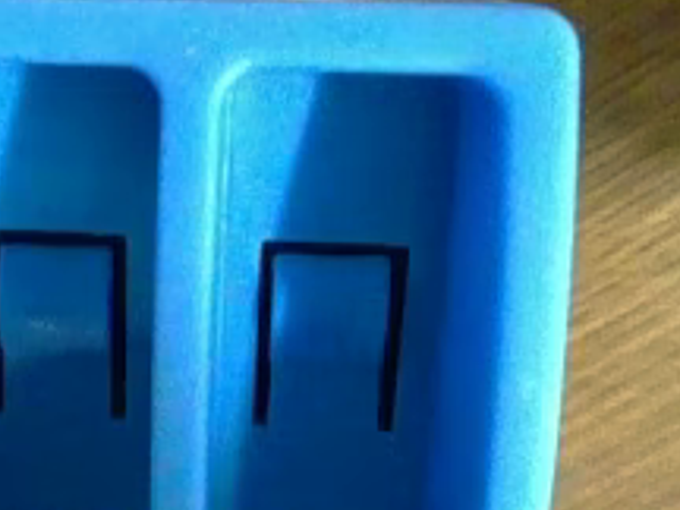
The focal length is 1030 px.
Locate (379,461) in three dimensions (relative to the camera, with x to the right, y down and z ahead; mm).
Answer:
(3, 16, 79)

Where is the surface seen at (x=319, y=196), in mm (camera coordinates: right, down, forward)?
(-2, -4, 75)

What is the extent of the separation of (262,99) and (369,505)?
0.032m

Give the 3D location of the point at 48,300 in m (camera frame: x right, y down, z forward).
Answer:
(-0.023, 0.004, 0.077)

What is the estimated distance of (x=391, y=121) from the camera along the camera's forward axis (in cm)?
7.4

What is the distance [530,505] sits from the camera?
7.1cm

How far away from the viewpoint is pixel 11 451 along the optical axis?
7.8 cm

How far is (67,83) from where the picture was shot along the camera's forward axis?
73mm

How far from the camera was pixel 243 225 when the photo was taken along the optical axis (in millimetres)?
74

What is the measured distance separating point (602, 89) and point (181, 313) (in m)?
0.062

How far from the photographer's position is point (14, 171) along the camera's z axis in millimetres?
74

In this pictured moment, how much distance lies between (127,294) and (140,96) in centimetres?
1.5

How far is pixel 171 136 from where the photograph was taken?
0.065 metres

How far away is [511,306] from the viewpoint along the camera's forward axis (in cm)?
6.9

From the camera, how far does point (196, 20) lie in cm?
6.5

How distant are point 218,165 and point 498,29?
2.0 cm

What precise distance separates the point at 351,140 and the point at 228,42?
0.013 meters

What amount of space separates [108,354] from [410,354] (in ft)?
0.076
